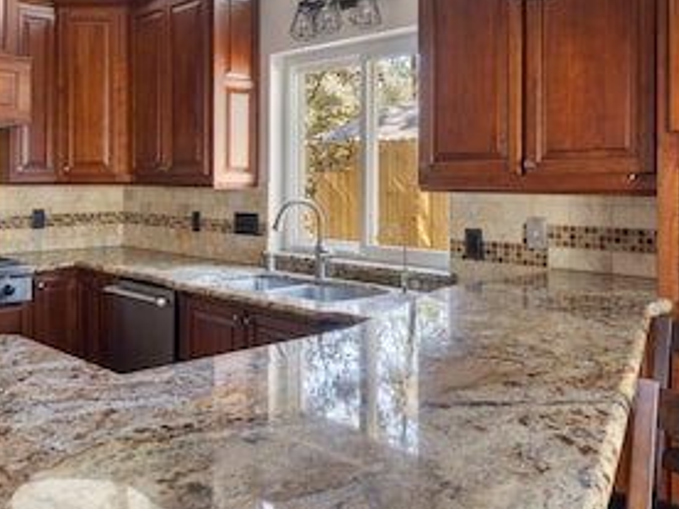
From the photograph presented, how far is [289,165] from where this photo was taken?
13.0 ft

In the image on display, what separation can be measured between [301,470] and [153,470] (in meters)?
0.18

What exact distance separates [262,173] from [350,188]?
1.81 ft

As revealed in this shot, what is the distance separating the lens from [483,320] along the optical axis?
1.94m

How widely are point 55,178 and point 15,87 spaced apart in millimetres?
677

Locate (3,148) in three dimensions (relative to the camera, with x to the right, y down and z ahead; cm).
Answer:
(-200, -63, 425)

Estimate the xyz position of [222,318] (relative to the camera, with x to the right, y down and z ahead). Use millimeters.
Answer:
(-517, 266, 3278)

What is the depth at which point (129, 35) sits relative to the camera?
4.27 m

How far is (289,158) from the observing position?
3964 mm

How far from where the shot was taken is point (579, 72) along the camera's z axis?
2.35m

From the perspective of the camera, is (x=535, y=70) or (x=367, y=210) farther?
(x=367, y=210)

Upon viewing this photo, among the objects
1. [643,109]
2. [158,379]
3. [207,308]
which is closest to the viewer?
[158,379]

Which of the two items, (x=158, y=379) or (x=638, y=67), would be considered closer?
(x=158, y=379)

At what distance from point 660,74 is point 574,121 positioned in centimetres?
34

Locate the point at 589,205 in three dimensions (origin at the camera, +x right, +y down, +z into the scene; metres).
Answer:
(0.91, -0.19, 2.78)

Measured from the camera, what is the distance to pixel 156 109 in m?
4.15

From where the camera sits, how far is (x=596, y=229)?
2.78 metres

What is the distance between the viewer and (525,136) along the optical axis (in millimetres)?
2504

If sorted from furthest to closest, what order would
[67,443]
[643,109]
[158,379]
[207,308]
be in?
1. [207,308]
2. [643,109]
3. [158,379]
4. [67,443]

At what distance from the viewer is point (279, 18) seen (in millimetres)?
3818

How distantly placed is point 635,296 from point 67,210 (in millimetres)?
3625

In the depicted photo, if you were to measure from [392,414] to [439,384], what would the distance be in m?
0.20

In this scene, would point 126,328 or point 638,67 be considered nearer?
point 638,67
